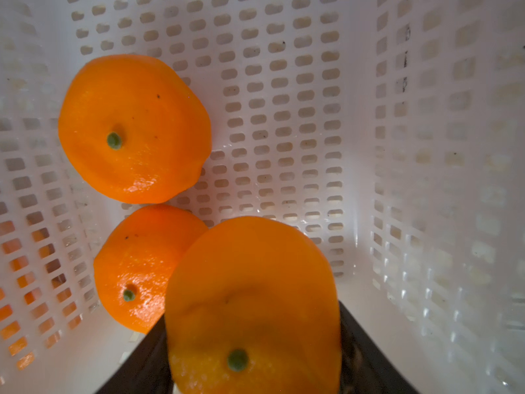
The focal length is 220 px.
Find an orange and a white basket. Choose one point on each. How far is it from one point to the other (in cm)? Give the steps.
Orange: pixel (136, 127), depth ≈ 10.7 cm
White basket: pixel (383, 111), depth ≈ 12.7 cm
Offset in the image plane ≈ 13.3 cm
Depth offset = 12.7 - 10.7 = 2.0 cm
Total distance = sqrt(offset in the image plane^2 + depth offset^2) = sqrt(13.3^2 + 2.0^2) = 13.4 cm
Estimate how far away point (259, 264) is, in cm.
7.6
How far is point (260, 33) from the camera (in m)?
0.144
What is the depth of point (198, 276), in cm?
7.9
